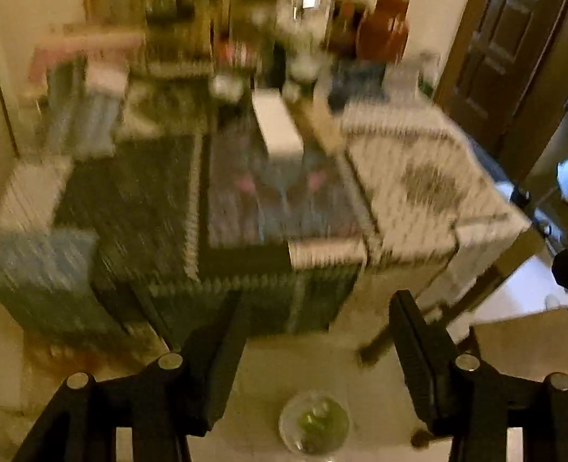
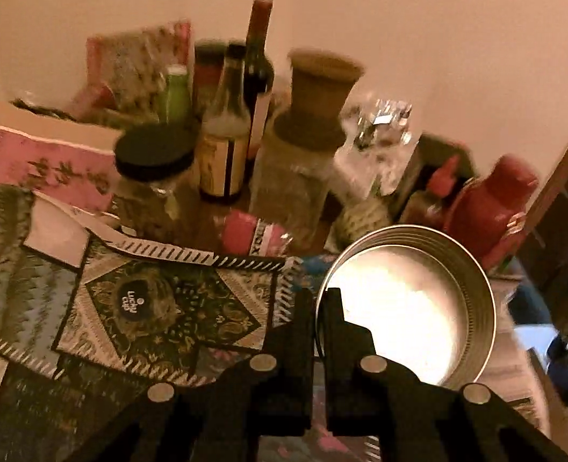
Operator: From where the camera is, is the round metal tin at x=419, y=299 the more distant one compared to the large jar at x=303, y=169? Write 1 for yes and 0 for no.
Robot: 0
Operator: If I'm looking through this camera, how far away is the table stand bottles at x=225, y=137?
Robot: 412 mm
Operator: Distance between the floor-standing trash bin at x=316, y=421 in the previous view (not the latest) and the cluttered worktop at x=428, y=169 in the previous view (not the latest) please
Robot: 731 mm
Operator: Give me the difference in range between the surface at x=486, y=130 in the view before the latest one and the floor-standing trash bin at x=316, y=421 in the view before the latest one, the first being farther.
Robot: 888 mm
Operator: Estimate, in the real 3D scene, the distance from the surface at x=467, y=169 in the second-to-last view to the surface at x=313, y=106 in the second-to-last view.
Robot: 266 mm
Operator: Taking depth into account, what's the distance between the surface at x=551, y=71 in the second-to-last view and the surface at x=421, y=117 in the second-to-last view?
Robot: 1375 mm
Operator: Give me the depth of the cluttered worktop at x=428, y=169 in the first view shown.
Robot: 452 mm
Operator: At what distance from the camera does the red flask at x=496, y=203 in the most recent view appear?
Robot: 345 mm
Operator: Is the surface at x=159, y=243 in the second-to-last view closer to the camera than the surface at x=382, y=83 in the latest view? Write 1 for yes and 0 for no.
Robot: 1
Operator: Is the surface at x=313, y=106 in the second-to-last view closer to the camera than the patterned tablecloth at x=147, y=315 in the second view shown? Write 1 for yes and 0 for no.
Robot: 0
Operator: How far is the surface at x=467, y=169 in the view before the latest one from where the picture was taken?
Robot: 464 mm
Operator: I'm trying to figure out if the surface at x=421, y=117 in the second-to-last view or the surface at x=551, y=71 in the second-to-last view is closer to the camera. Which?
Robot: the surface at x=421, y=117 in the second-to-last view
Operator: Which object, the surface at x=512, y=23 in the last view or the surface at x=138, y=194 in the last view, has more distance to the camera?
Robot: the surface at x=512, y=23 in the last view
